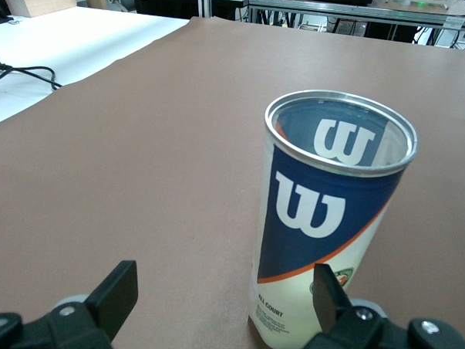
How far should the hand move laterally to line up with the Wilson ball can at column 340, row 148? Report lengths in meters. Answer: Right: 0.072m
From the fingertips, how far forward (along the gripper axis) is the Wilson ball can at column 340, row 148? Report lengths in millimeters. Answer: 34mm
